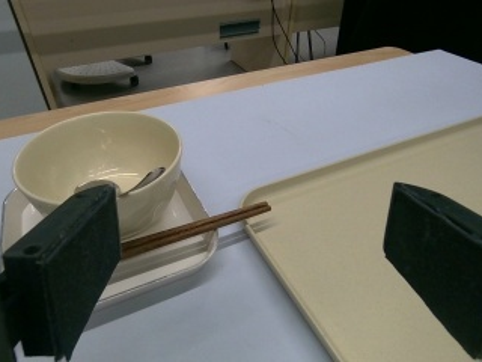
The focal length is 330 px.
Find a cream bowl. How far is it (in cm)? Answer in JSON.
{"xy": [106, 145], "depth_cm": 29.5}
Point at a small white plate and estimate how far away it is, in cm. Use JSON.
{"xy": [158, 267], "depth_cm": 24.2}
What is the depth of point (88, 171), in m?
0.29
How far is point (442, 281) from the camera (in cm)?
7.5
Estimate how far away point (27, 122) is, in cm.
44.9
